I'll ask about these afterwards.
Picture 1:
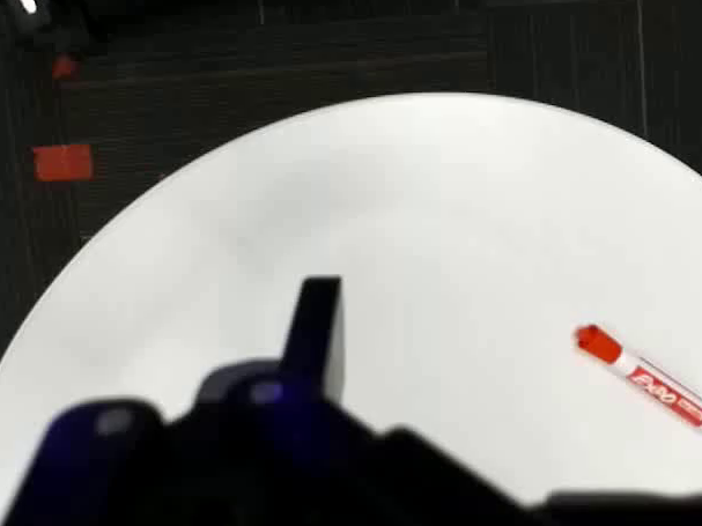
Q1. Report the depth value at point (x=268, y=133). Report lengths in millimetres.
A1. 507

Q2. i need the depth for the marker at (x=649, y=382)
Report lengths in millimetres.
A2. 565

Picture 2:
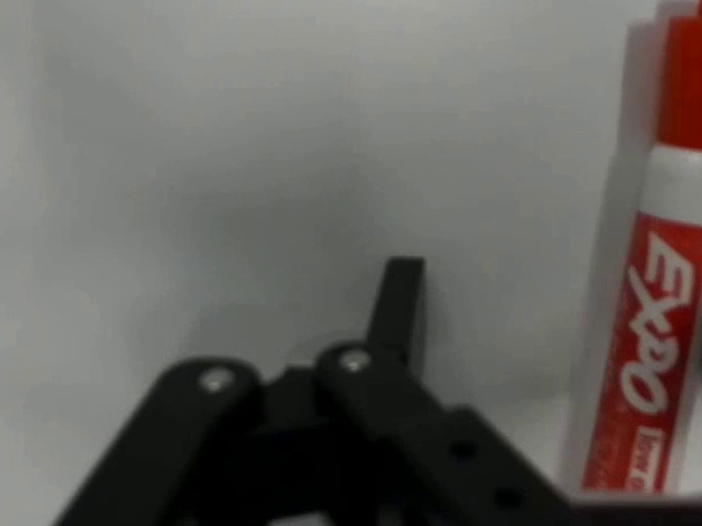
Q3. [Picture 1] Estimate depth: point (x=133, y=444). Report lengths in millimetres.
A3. 107

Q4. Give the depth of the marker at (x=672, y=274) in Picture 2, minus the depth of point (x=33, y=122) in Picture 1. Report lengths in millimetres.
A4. -998

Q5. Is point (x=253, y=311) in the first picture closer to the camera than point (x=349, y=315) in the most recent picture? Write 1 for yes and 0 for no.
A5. 0

